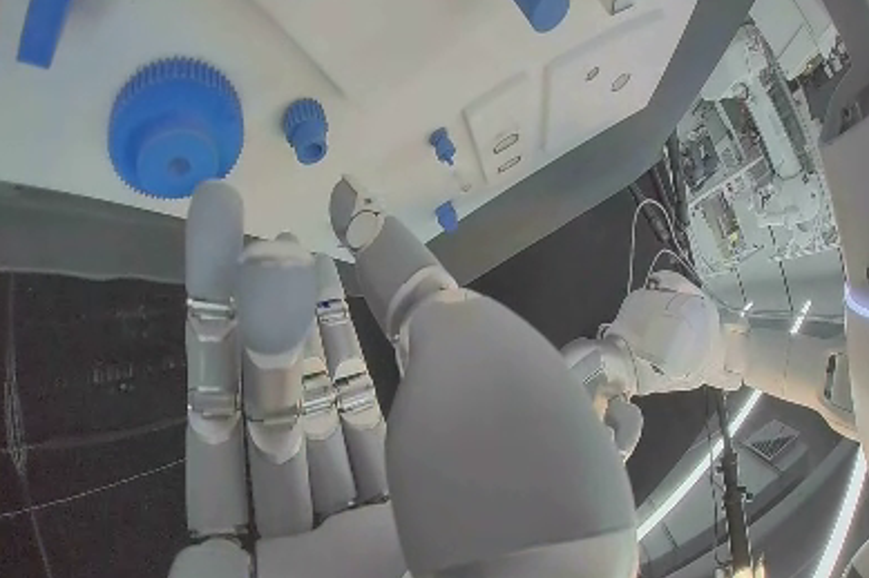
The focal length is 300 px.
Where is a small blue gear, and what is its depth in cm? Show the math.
Location: (304, 130)
Edge pixels: (304, 99), (304, 164)
Size in pixels = 164 - 99 = 65 px
Actual size: about 2.7 cm
Distance from the camera = focal length * actual size / size in pixels = 300 * 2.7 / 65 = 12.5 cm
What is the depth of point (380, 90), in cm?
13.7
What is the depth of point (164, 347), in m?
0.571
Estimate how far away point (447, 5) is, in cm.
10.4
